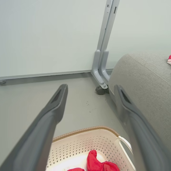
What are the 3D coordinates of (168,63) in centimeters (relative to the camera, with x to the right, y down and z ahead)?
(33.8, -9.1, 45.8)

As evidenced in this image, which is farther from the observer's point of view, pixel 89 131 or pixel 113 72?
pixel 113 72

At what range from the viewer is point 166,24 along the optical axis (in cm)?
84.3

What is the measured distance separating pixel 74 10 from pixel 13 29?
305 millimetres

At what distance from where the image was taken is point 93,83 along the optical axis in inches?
33.71

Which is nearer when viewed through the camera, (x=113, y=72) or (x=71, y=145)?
(x=71, y=145)

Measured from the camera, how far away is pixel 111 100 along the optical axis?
0.747m

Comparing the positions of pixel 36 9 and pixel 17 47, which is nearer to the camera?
pixel 36 9

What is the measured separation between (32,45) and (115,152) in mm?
623

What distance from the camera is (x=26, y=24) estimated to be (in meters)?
0.534

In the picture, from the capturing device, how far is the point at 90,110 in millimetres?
661

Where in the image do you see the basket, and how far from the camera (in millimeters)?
(87, 129), 403 millimeters

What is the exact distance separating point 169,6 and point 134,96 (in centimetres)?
75.3

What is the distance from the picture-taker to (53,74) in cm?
76.5

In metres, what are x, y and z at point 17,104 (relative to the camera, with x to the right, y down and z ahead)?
(-0.360, 0.101, 0.617)

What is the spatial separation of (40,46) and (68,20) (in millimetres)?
205

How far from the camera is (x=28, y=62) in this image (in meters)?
0.654

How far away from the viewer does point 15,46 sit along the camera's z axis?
57.8 cm
